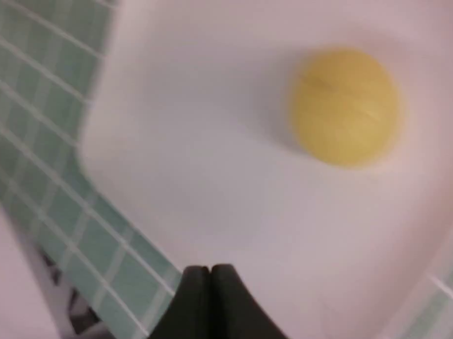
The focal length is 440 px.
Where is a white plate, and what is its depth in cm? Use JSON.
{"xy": [212, 161], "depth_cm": 31.7}
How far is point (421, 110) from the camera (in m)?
0.23
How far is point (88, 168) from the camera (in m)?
0.38
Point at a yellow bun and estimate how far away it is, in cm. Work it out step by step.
Pixel: (345, 106)
Edge pixels: (288, 107), (402, 107)
Apparent size = 402 - 288 = 114 px
True size ≈ 5.8 cm
Depth = focal length · true size / apparent size = 440 · 5.8 / 114 = 22.4 cm
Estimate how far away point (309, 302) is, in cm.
27.2
